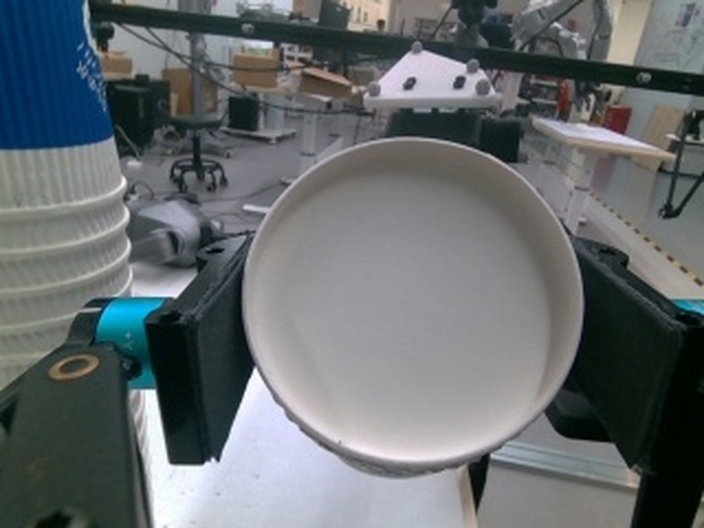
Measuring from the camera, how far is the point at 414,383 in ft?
0.27

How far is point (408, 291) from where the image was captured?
0.09 metres

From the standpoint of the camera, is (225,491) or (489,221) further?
(225,491)

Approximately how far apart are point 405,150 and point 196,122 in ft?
10.42

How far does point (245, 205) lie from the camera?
112.97 inches

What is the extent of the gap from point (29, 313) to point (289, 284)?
146 mm

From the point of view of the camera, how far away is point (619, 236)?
3.04 meters

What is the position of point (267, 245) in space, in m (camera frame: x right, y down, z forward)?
(-0.016, -0.003, 0.089)

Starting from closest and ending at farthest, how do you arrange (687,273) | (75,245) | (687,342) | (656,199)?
(687,342) < (75,245) < (687,273) < (656,199)

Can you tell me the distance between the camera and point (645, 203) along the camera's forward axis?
3518 millimetres

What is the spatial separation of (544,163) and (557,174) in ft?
1.11

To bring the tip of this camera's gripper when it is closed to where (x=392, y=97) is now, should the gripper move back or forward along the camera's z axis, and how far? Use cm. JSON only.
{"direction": "forward", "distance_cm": 8.4}

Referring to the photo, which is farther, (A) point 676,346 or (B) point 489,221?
(B) point 489,221

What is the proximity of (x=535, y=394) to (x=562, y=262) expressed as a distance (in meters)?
0.02

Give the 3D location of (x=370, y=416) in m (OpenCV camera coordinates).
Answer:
(0.003, 0.026, 0.081)

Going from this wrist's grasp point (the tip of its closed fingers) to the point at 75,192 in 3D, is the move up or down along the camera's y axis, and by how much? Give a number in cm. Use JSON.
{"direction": "up", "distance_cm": 3.3}

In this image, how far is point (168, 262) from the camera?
6.348ft

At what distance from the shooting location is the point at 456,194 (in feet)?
0.29

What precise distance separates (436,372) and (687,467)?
1.57 inches

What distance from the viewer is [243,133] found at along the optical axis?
4.57m

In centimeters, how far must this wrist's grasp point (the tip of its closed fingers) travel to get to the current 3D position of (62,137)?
14.1

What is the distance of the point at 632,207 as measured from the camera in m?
3.52

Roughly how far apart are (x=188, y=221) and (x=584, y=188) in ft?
6.82

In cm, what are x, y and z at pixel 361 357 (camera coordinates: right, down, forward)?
(0.2, 1.6, 8.4)

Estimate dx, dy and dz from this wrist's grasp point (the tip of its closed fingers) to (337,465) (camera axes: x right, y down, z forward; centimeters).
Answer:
(-2.5, 16.9, 30.3)

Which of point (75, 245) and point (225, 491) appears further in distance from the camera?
point (225, 491)

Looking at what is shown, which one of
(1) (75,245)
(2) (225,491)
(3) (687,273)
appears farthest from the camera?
(3) (687,273)
